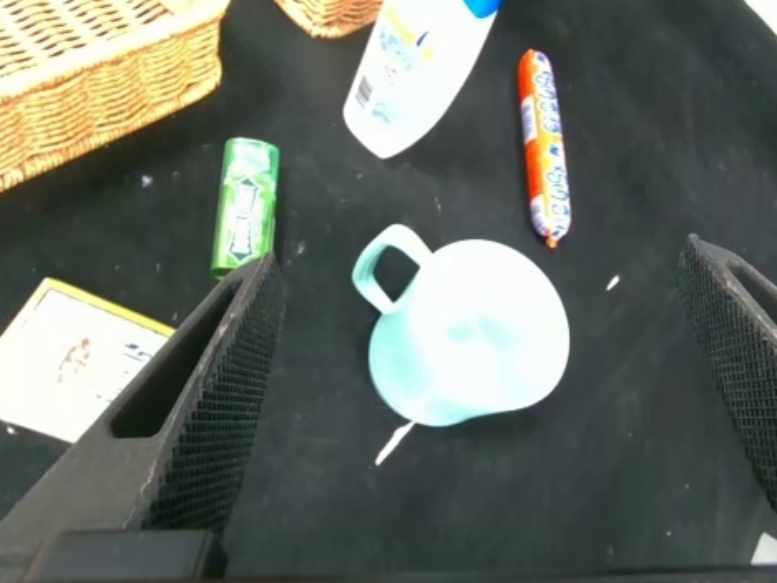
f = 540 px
1. Give me the depth of the mug.
Options: 38.5 cm | 23.3 cm | 63.7 cm | 105.4 cm
23.3 cm
2. Determine the physical width of the mug.
Options: 9.8 cm | 16.2 cm
9.8 cm
